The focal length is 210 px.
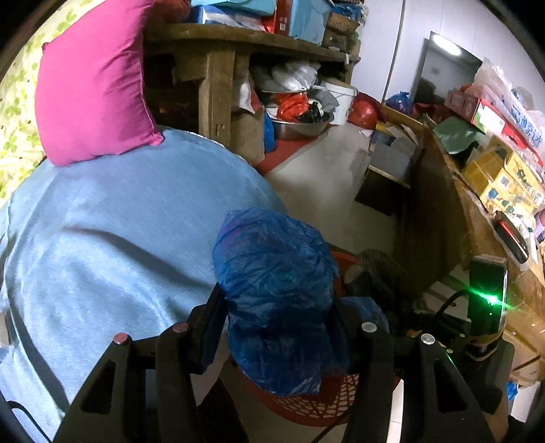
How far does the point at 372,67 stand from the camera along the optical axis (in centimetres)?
138.6

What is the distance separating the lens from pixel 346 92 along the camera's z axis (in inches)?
51.38

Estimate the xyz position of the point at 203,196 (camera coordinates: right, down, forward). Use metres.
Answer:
(-0.092, -0.050, 0.265)

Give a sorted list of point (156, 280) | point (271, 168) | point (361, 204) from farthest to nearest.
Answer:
point (271, 168)
point (361, 204)
point (156, 280)

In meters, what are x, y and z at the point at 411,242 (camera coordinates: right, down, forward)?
(0.416, 0.025, 0.525)

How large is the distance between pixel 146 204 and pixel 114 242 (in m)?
0.07

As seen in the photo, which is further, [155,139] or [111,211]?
[155,139]

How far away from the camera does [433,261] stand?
0.33m

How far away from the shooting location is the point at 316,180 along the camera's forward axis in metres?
1.00

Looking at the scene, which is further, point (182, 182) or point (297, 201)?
point (297, 201)

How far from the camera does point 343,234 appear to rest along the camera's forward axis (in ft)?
2.62

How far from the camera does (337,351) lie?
0.08 meters

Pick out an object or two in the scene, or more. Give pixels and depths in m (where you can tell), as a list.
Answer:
- light blue bedsheet [120,238]: 0.199 m
- red mesh basket [306,401]
- pink pillow [95,89]
- crumpled blue plastic bag [273,265]: 0.099 m
- cluttered wooden shelf [218,85]: 0.450 m

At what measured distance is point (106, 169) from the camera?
0.27 m

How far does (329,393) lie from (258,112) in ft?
3.15

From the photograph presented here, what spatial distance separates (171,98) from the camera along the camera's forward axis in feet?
2.04

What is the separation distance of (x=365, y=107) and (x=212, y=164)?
1721 mm

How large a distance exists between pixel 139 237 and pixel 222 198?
12.1 cm
